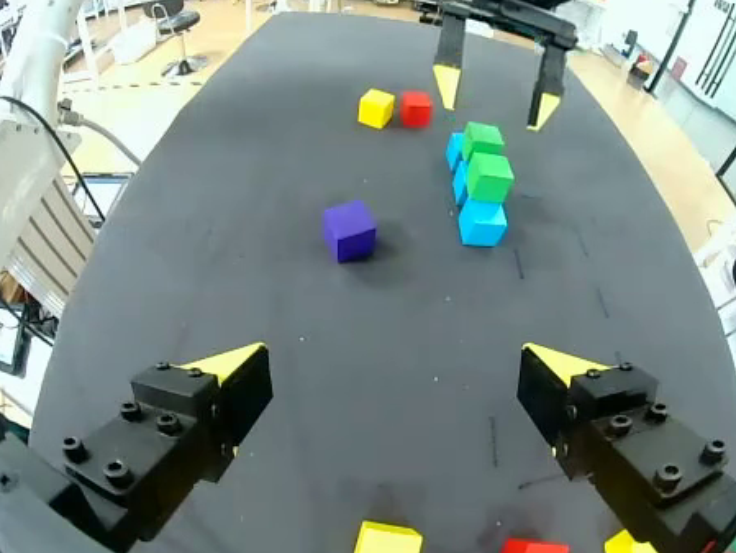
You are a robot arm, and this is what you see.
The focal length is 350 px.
Input: Need the farther of the spot at 572,440 and the spot at 533,504 from the camera. Reply in plain English.
Output: Probably the spot at 533,504.
Input: Distance, the spot at 177,82 to the spot at 210,51? Reply in plain English.
Output: That's roughly 49.7 cm.
Input: which one closer to camera, the spot at 448,399 or the spot at 210,51? Reply in plain English.
Output: It looks like the spot at 448,399 is nearer.
Input: Is the spot at 613,294 nearer the camera than the spot at 177,82, or is it the reverse? Reply in plain English.
Output: The nearer one is the spot at 613,294.
